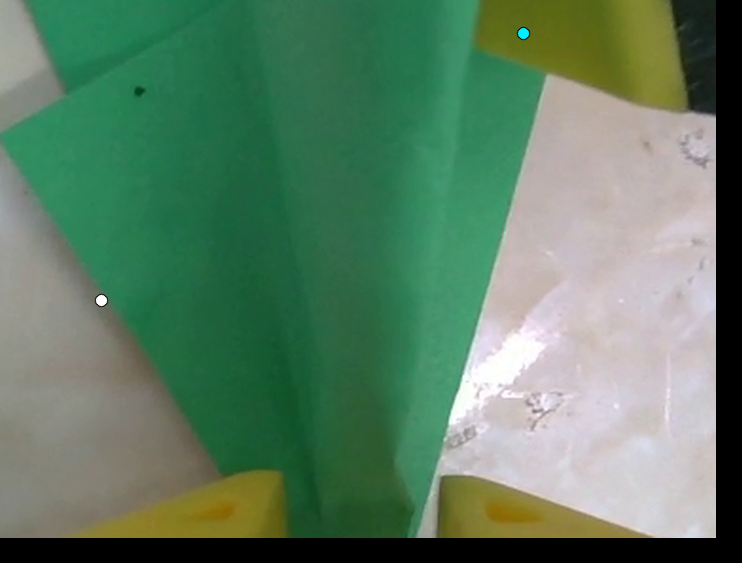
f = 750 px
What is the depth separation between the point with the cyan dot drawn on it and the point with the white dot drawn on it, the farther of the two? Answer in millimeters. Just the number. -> 25
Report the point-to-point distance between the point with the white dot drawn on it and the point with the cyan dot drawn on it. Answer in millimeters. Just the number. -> 62
